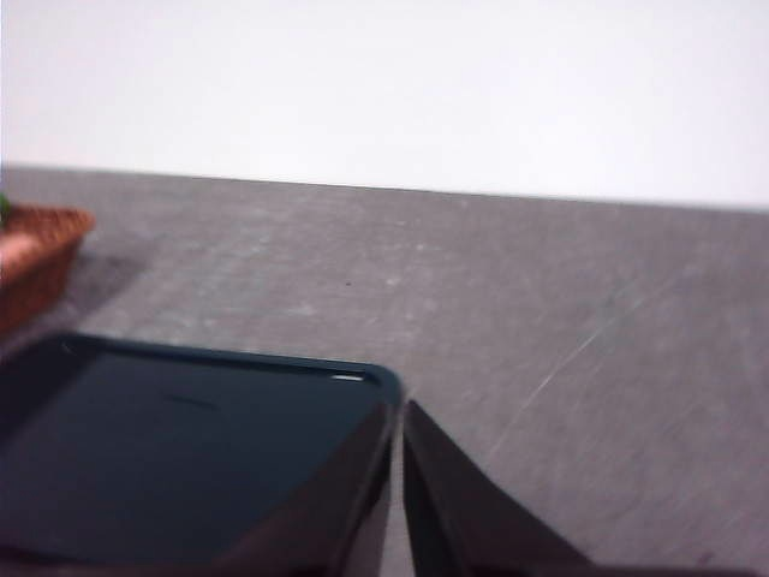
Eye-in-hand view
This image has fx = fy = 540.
The axial distance from the jaws to the brown wicker basket @ <33, 273> is 26.7 centimeters.
From the hand's current position, the brown wicker basket @ <33, 273> is to the left.
